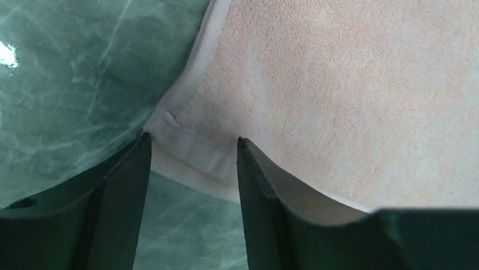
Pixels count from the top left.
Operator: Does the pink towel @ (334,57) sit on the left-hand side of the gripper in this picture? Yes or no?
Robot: no
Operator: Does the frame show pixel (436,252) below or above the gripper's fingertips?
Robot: below
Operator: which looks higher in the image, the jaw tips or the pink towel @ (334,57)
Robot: the pink towel @ (334,57)
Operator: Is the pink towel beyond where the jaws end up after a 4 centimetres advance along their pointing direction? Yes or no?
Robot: yes
